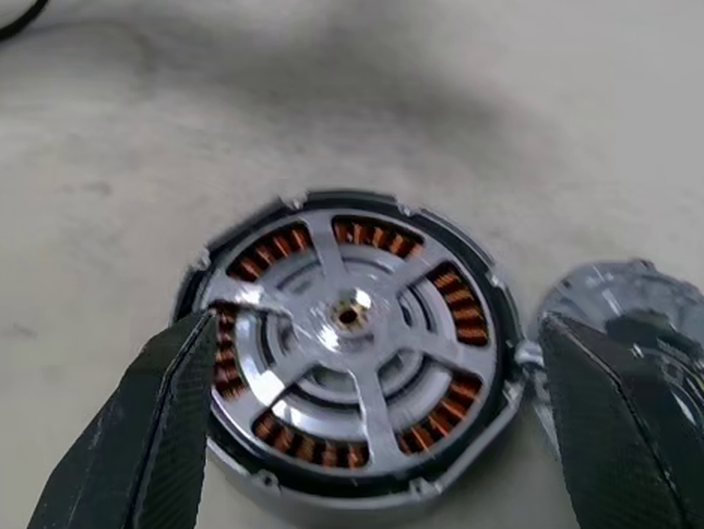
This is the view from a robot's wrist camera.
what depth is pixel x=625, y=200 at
approx. 22.7 centimeters
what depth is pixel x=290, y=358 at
approx. 14.9 centimeters
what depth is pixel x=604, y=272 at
approx. 18.1 centimeters
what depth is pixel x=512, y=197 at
approx. 22.2 centimeters
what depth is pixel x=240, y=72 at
approx. 25.3 centimeters
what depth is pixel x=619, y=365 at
approx. 8.6 centimeters
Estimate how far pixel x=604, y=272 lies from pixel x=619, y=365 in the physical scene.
approx. 10.3 centimeters
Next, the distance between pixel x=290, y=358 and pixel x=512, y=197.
approx. 11.5 centimeters
